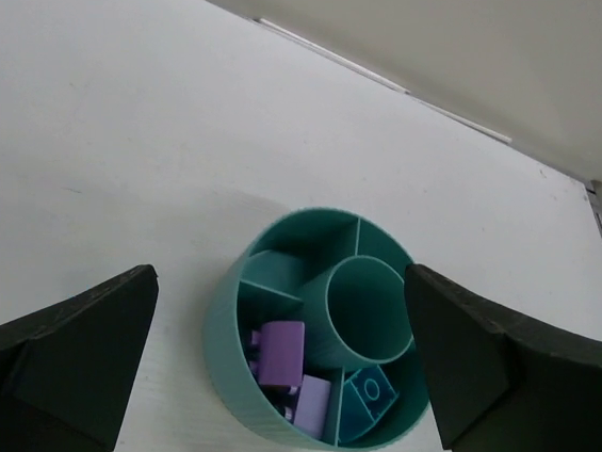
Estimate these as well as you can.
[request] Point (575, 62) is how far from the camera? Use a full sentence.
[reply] Seen from the camera, point (575, 62) lies at a depth of 537 millimetres.
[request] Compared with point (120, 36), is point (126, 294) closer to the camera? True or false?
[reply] True
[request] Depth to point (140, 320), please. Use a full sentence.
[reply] Along the camera's viewing axis, point (140, 320) is 136 millimetres out.
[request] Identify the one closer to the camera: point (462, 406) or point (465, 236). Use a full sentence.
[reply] Of point (462, 406) and point (465, 236), the camera is closer to point (462, 406).
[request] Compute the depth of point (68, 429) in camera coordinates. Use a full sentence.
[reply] The distance between the camera and point (68, 429) comes out to 93 millimetres.
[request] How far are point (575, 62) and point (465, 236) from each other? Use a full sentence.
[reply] The Euclidean distance from point (575, 62) to point (465, 236) measures 278 millimetres.
